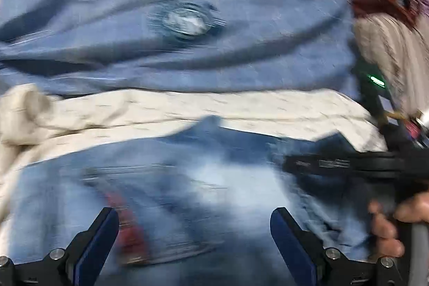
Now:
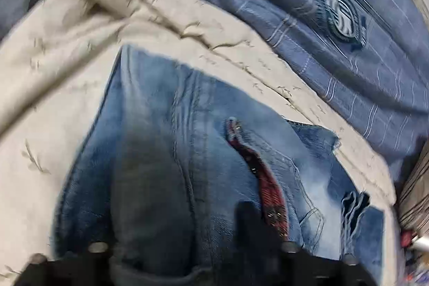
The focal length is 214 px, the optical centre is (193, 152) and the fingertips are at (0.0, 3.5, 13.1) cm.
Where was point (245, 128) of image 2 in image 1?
[98, 168]
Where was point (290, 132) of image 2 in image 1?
[156, 145]
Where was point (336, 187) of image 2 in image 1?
[250, 153]
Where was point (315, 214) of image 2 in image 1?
[201, 190]
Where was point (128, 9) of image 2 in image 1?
[39, 137]
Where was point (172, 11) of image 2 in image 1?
[64, 120]
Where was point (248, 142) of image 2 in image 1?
[93, 178]
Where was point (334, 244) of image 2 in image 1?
[265, 200]
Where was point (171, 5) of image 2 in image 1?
[63, 116]
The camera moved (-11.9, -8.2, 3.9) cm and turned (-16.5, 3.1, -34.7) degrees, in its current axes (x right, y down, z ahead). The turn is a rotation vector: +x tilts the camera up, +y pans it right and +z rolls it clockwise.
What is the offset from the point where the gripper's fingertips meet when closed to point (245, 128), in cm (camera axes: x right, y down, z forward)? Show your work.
Same point in image 1: (98, 168)
Lens distortion: too large to triangulate
Estimated depth ≈ 14.4 cm
Right of the camera = (x - centre x) × depth / focal length = (245 - 193) × 14.4 / 214 = 3.5 cm
Down from the camera = (y - centre y) × depth / focal length = (128 - 152) × 14.4 / 214 = -1.6 cm
Offset = (right, down, depth) - fingertips = (3.5, -1.6, 14.4) - (0.0, 3.5, 13.1) = (3.5, -5.1, 1.3) cm
Is that point where the fingertips would close? no
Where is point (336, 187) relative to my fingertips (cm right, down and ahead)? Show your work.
Same point in image 1: (250, 153)
Lens distortion: too large to triangulate
Estimated depth ≈ 22.4 cm
Right of the camera ≈ 18.2 cm
Down from the camera ≈ 4.5 cm
Offset = (right, down, depth) - fingertips = (18.2, 4.5, 22.4) - (0.0, 3.5, 13.1) = (18.2, 1.0, 9.3) cm
Is that point where the fingertips would close? no
